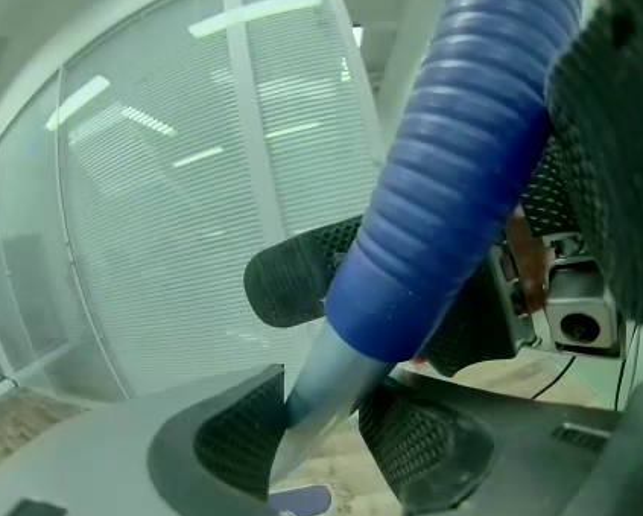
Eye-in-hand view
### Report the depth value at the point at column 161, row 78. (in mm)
753 millimetres

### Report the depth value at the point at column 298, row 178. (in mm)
849 millimetres

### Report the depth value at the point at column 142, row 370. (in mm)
1051 millimetres

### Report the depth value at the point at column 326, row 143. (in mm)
823 millimetres

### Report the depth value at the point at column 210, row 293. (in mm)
942 millimetres

